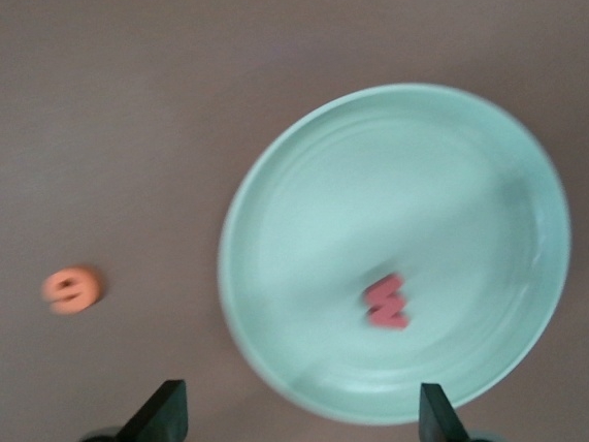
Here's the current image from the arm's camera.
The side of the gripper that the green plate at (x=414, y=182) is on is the right.
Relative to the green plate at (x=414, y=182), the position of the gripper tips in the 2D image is lower.
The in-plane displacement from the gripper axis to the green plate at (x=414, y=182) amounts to 0.059 m to the right and 0.088 m up.
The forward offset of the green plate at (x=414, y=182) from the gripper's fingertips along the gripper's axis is 0.077 m.
